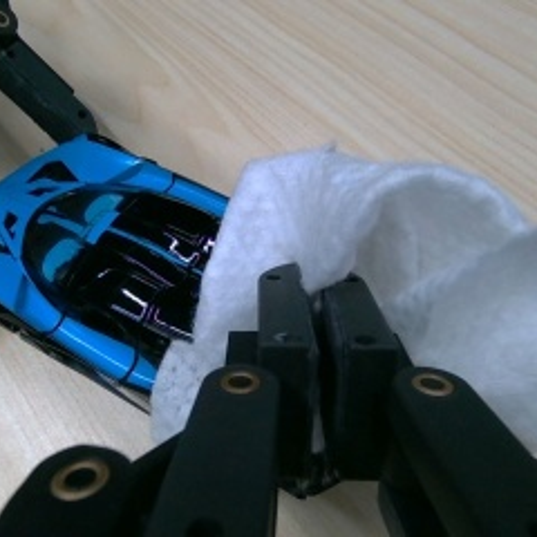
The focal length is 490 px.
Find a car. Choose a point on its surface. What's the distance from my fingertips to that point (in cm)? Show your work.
Where the fingertips would meet: at (297, 296), depth ~ 11.2 cm
Car: at (86, 236), depth ~ 14.3 cm
Forward = object depth - fingertip depth = 14.3 - 11.2 = 3.1 cm
Right of the fingertips ~ -5.9 cm
Down from the fingertips ~ -1.6 cm
Distance = sqrt(forward**2 + right**2 + down**2) = sqrt(3.1**2 + (-5.9)**2 + (-1.6)**2) = 6.9 cm
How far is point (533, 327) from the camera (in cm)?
9.6
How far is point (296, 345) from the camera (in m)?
0.071
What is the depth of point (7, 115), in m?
0.205
